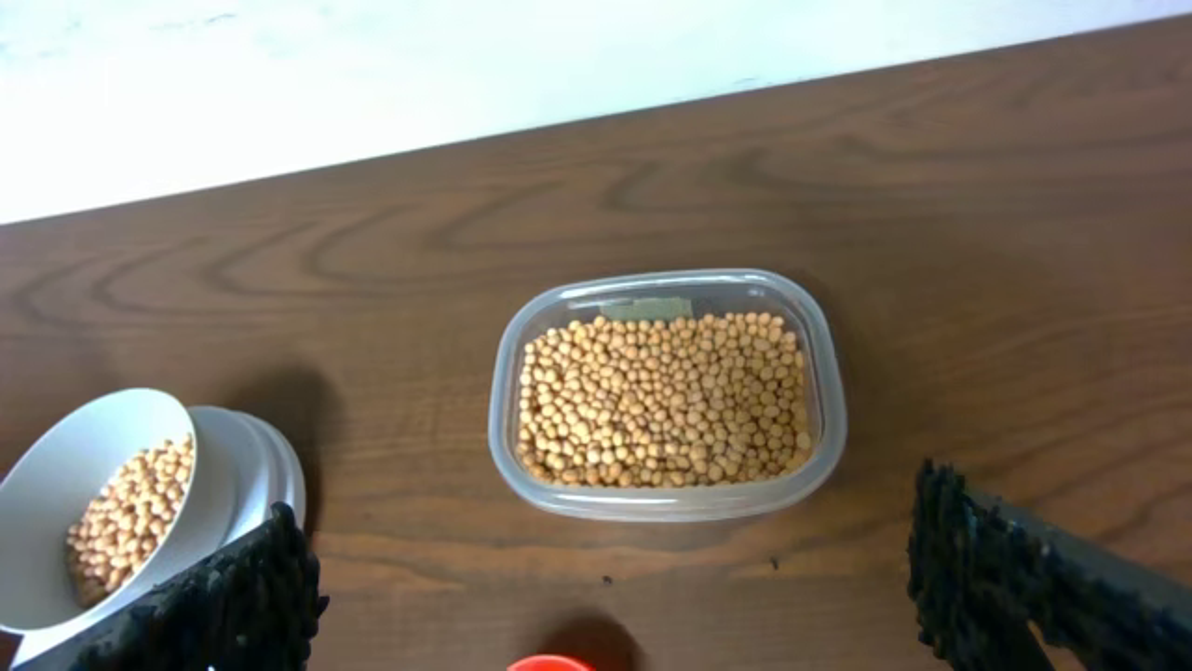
Prompt: With the gripper opened to 30 centimeters, will the bowl near column 693, row 291 fit between the fingers?
Response: Yes.

Prompt: How far is the bowl near column 693, row 291 from where the picture was taken? (in cm)
Response: The bowl near column 693, row 291 appears at a camera distance of 30.8 centimeters.

